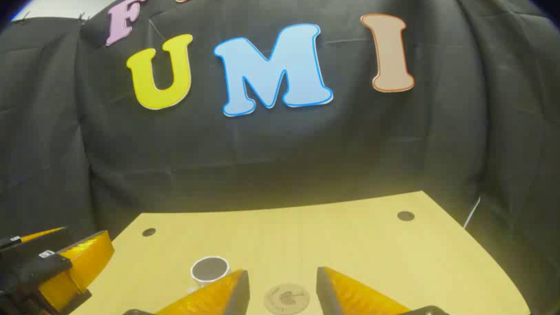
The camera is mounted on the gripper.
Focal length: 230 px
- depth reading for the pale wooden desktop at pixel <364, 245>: 0.462 meters
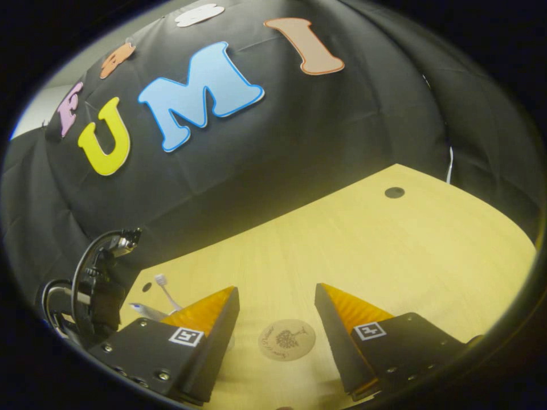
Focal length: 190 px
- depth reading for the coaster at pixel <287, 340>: 0.197 meters
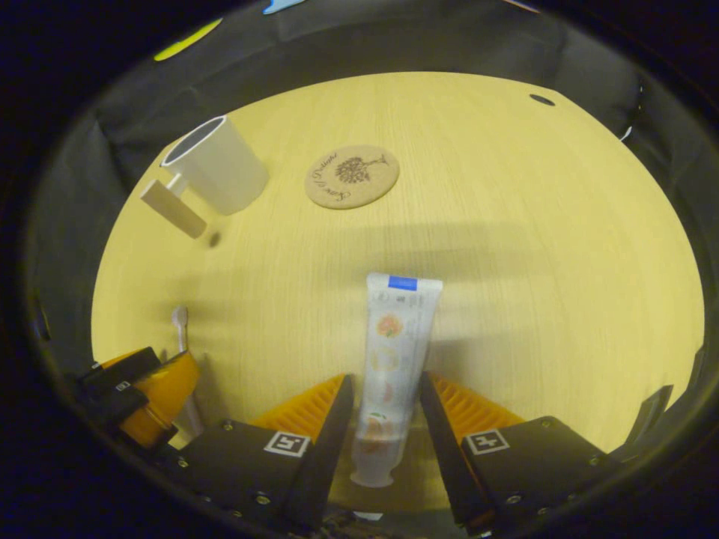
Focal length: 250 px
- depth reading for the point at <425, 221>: 0.185 meters
